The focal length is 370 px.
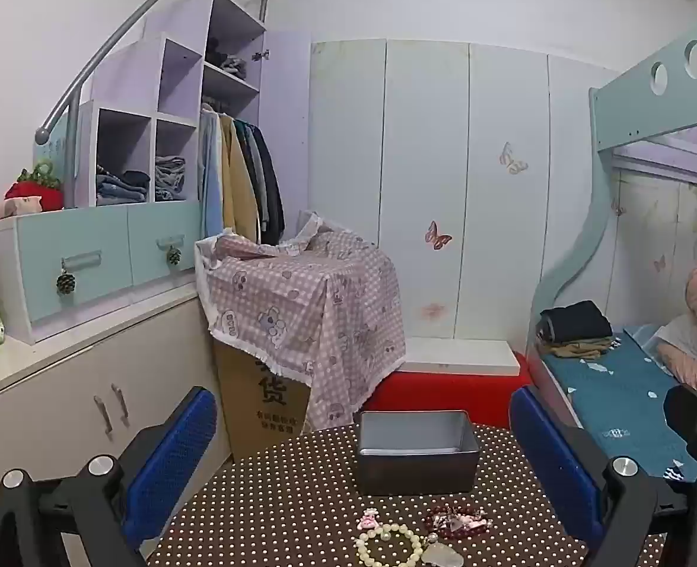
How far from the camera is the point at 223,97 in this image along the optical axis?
5.265 ft

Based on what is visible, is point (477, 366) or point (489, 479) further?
point (477, 366)

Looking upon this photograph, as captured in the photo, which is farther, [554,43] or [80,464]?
[554,43]

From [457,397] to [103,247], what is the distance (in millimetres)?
1414

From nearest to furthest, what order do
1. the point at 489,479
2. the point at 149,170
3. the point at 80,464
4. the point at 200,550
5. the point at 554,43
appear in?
the point at 200,550
the point at 489,479
the point at 80,464
the point at 149,170
the point at 554,43

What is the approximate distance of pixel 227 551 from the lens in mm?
298

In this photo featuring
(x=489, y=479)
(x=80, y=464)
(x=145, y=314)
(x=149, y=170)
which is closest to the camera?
(x=489, y=479)

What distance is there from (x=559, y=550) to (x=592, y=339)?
138.1 centimetres

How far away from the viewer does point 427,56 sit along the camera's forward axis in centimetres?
152.4

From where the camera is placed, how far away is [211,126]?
125.5 cm

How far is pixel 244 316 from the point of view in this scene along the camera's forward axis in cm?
113.5

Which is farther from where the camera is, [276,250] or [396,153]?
[396,153]

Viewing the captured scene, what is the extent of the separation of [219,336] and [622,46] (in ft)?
7.806

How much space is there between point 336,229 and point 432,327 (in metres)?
0.677

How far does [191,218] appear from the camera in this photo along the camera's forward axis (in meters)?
1.221

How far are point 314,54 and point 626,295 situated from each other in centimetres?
205.0

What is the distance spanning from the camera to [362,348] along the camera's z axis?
1.308 meters

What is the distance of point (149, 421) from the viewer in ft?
2.915

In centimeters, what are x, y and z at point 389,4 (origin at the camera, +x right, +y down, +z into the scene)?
(19.2, -145.1, 149.7)

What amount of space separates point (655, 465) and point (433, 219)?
1.388 m

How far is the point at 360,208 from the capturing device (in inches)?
68.86

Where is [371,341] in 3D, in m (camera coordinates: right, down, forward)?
(0.084, 0.218, 1.365)

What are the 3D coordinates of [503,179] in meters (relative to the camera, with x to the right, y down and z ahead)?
(0.725, -0.493, 1.573)
